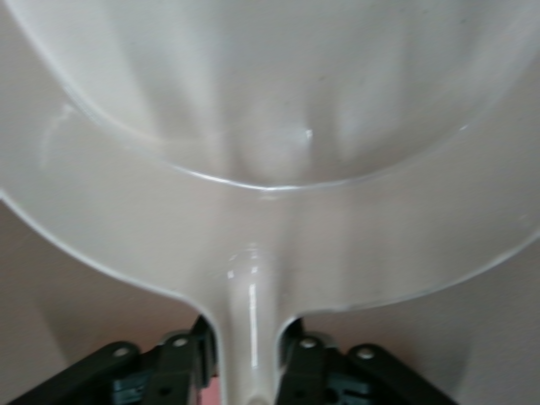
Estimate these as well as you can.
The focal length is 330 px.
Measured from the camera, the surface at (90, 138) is 16.6 cm away.
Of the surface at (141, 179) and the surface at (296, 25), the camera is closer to the surface at (296, 25).
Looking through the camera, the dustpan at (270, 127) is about 17.2 cm away.
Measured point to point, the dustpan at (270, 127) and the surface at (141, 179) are 7.4 cm apart.
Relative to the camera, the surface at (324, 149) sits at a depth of 17.5 cm.
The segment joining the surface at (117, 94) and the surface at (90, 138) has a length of 2.6 cm.
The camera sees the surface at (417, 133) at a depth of 16.3 cm.
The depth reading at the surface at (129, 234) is 15.1 cm.
